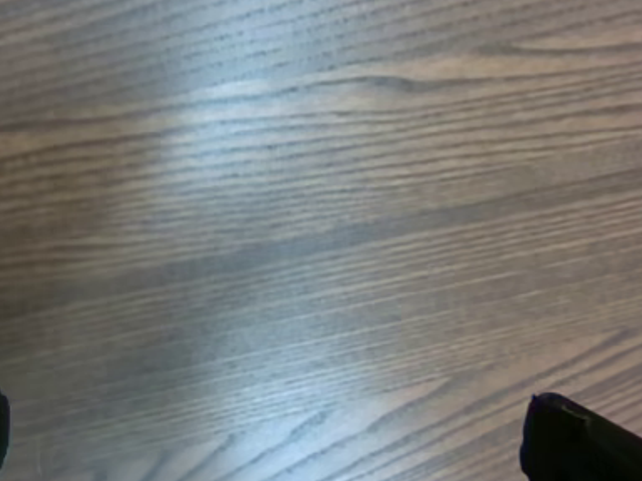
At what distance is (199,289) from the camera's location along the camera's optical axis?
24.7 cm

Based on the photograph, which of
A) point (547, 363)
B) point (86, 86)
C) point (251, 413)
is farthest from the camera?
point (547, 363)

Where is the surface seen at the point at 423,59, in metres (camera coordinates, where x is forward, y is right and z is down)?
(0.254, 0.047, -0.084)

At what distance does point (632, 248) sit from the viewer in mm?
312

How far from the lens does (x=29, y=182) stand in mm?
215

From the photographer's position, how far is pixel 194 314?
0.249 meters

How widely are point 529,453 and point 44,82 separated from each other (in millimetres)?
211

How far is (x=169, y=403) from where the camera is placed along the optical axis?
0.254 meters

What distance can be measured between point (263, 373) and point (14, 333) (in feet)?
0.377

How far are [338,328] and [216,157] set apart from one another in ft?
0.337

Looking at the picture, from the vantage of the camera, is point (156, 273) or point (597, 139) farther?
point (597, 139)

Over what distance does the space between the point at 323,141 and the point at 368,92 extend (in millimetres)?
30

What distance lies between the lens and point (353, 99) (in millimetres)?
248

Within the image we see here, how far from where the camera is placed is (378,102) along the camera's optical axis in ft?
0.828

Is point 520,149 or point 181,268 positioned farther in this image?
point 520,149

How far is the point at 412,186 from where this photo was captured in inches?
10.49

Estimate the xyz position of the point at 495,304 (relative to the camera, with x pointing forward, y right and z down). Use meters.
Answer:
(0.295, 0.090, 0.033)

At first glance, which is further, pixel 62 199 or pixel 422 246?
pixel 422 246

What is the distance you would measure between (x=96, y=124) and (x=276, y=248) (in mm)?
96

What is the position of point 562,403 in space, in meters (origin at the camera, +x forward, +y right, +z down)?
(0.091, 0.038, 0.026)

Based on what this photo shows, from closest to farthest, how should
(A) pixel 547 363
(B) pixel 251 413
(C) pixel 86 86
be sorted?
(C) pixel 86 86 < (B) pixel 251 413 < (A) pixel 547 363

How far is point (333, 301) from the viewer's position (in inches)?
10.53

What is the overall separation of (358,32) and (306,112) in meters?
0.043
